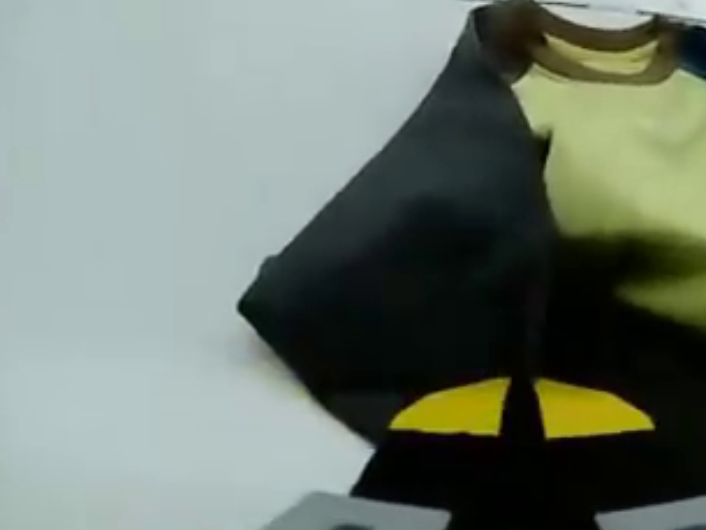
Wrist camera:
Measured from the camera, is the spot at x=521, y=42 farther than the spot at x=346, y=480?
Answer: yep
Calculate the distance from the spot at x=501, y=193 to the spot at x=489, y=15. Use cm. No need to be exact.
Answer: approx. 17 centimetres
Work out how far the spot at x=329, y=146 is from the camera's viewpoint. Use cm. No need to be exact.
Answer: approx. 22 centimetres
What's nearer the camera in this picture, the spot at x=501, y=193 or the spot at x=508, y=26?
Answer: the spot at x=501, y=193
For this image, determine the depth of the spot at x=559, y=413. Use cm. No need to be exact.
Answer: approx. 9 centimetres
